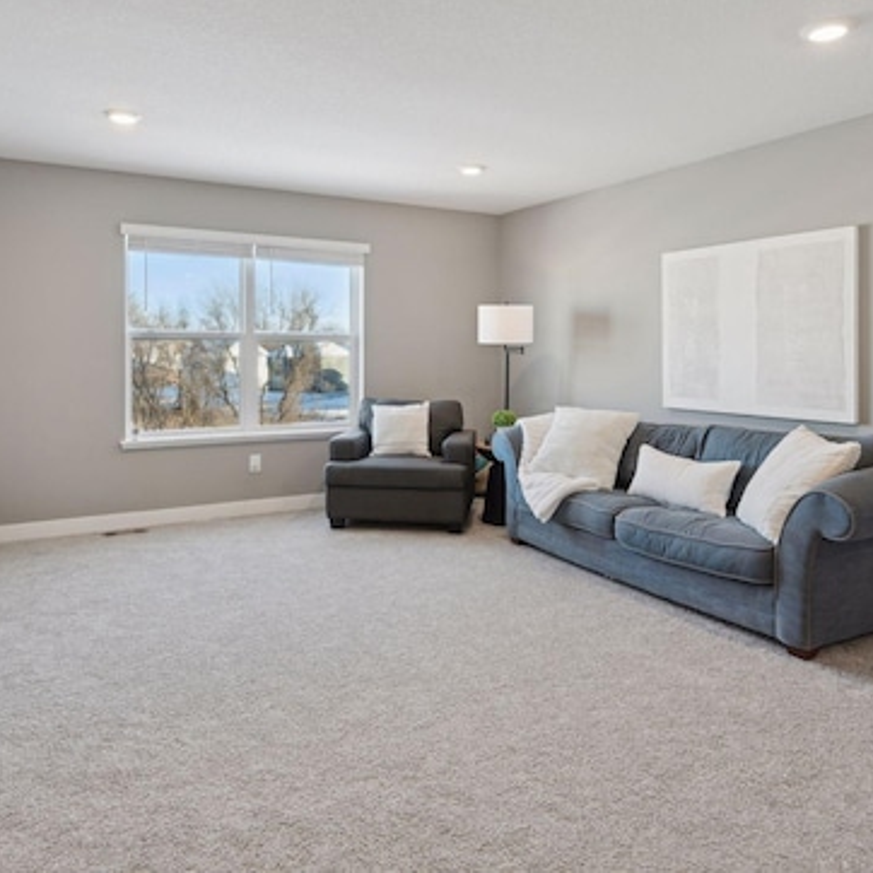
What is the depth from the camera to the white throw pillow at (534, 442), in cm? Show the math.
Edges: (523, 417), (524, 468)
True size across the line of sight: about 32.4 cm
Apparent size = sqrt((524 - 523)^2 + (468 - 417)^2) = 51 px
Focal length: about 790 px
Depth = focal length * true size / apparent size = 790 * 32.4 / 51 = 501.9 cm
